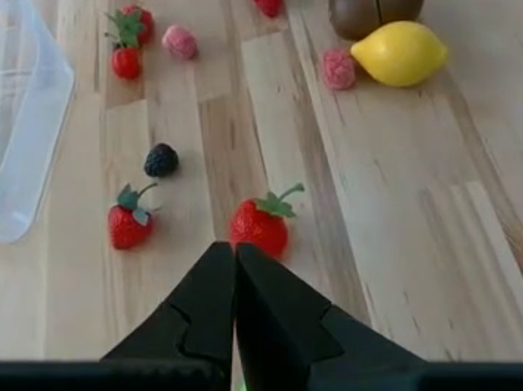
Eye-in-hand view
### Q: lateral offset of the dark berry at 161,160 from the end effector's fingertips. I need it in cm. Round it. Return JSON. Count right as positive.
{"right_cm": -4}

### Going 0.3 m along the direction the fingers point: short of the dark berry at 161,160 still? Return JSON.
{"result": false}

